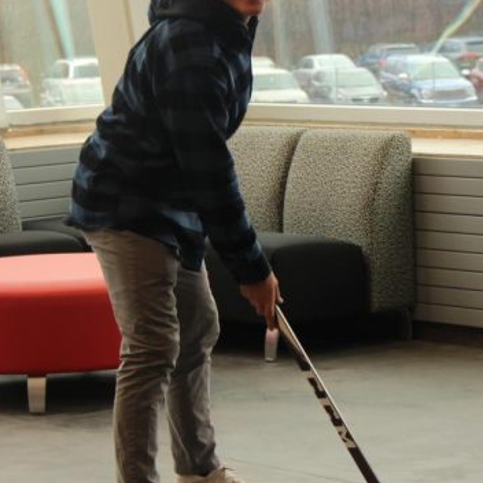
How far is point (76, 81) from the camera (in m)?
9.508
